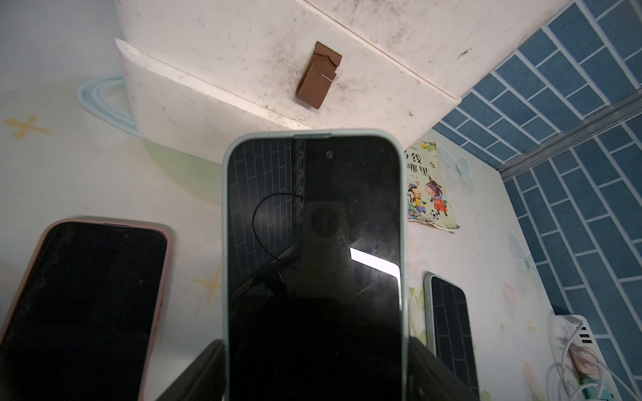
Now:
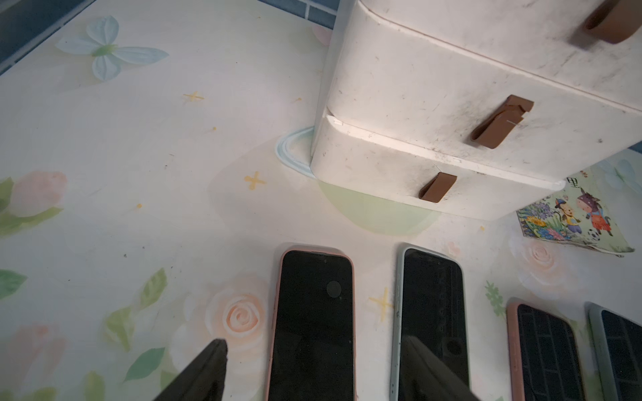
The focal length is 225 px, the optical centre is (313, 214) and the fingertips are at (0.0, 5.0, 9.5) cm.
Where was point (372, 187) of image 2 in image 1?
[216, 153]
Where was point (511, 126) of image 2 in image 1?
[328, 83]
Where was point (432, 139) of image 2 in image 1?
[260, 92]
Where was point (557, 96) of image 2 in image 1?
[359, 51]
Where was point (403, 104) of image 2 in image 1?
[206, 34]
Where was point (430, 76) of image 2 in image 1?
out of view
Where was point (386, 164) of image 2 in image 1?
[217, 121]
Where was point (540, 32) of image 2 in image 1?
out of view
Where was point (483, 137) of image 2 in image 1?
[303, 93]
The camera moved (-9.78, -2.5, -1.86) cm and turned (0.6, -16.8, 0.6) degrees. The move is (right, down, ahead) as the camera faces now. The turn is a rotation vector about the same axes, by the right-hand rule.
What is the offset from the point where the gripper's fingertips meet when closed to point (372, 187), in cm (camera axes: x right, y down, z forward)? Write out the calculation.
In image 1: (216, 153)
Lens distortion: small
Corrected for the turn = (216, 153) rotated by (-0.6, 16.8, -0.6) degrees = (287, 161)
Disparity in x = 287 − 372 = -85 px
Pixels from centre = 287 − 313 = -26 px
Depth = (focal length × move right − pixels from centre × move ahead) ÷ disparity = (225 × (-9.78) − (-26) × (-1.86)) ÷ (-85) = (-2200.5 − 48.36) ÷ (-85) = -2248.86 ÷ (-85) = 26.5 cm
Right of the camera ≈ 6.9 cm
Down from the camera ≈ -2.9 cm
From the fingertips = (right, down, depth) − fingertips = (6.9, -2.9, 26.5) − (0.0, 5.0, 9.5) = (6.9, -7.9, 17.0) cm
Between the fingers? no
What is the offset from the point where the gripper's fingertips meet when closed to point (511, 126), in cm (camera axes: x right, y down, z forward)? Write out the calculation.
In image 1: (328, 83)
Lens distortion: small
Corrected for the turn = (328, 83) rotated by (-0.6, 16.8, -0.6) degrees = (396, 77)
Disparity in x = 396 − 511 = -115 px
Pixels from centre = 396 − 313 = 83 px
Depth = (focal length × move right − pixels from centre × move ahead) ÷ disparity = (225 × (-9.78) − 83 × (-1.86)) ÷ (-115) = (-2200.5 − (-154.38)) ÷ (-115) = -2046.12 ÷ (-115) = 17.8 cm
Right of the camera ≈ 15.7 cm
Down from the camera ≈ -6.5 cm
From the fingertips = (right, down, depth) − fingertips = (15.7, -6.5, 17.8) − (0.0, 5.0, 9.5) = (15.7, -11.5, 8.3) cm
Between the fingers? no
